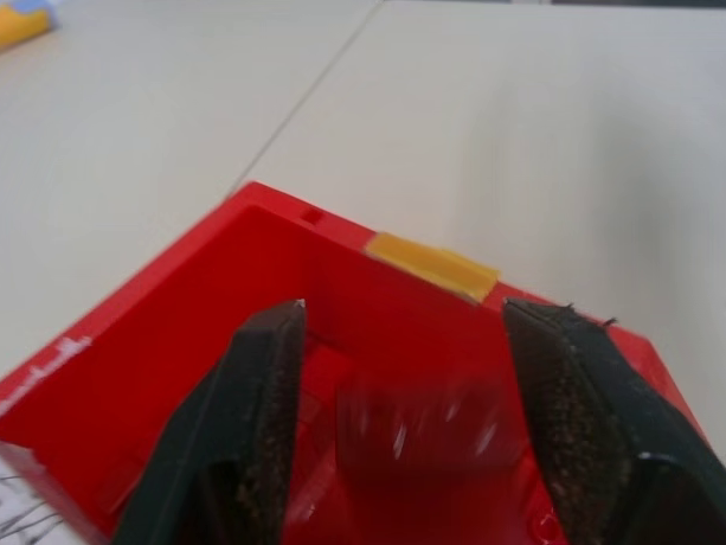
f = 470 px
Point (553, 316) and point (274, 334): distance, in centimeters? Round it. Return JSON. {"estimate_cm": 5}
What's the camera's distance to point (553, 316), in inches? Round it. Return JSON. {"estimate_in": 3}
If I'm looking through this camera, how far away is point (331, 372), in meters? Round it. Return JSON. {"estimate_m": 0.20}
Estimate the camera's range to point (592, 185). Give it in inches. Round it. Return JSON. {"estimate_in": 11}
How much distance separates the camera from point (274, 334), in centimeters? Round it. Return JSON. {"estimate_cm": 8}
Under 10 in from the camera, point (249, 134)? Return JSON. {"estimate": false}
